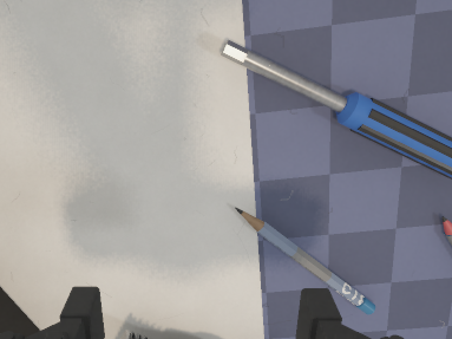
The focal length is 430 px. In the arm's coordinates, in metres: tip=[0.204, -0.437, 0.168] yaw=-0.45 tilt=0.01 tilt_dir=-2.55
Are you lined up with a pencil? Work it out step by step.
Pencil: at (309, 262)
Spot straight below the gripper: (201, 218)
Gap right in the image: about 0.059 m
Gap up in the image: about -0.023 m
Image right, in the arm's axes = (cos(yaw), sin(yaw)) = (cos(-0.45), sin(-0.45)) = (0.900, -0.435)
Image up, in the arm's axes = (-sin(yaw), cos(yaw)) = (0.435, 0.900)
Move = gap right * image right + gap up * image up = 0.059 * (0.900, -0.435) + (-0.023) * (0.435, 0.900) = (0.043, -0.046) m
Target = tip + move = (0.204, -0.437) + (0.043, -0.046) = (0.247, -0.483) m
Length of the move = sqrt(0.043^2 + (-0.046)^2) = 0.063 m
Lined up (within 0.02 m)? 0.063 >= 0.02, so no
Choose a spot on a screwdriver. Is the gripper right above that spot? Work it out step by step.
Screwdriver: at (377, 122)
Spot straight below the gripper: (201, 218)
Gap right in the image: about 0.077 m
Gap up in the image: about 0.056 m
Image right, in the arm's axes = (cos(yaw), sin(yaw)) = (cos(-0.45), sin(-0.45)) = (0.900, -0.435)
Image up, in the arm's axes = (-sin(yaw), cos(yaw)) = (0.435, 0.900)
Move = gap right * image right + gap up * image up = 0.077 * (0.900, -0.435) + 0.056 * (0.435, 0.900) = (0.094, 0.017) m
Target = tip + move = (0.204, -0.437) + (0.094, 0.017) = (0.298, -0.420) m
Length of the move = sqrt(0.094^2 + 0.017^2) = 0.096 m
Lined up (within 0.02 m)? 0.096 >= 0.02, so no
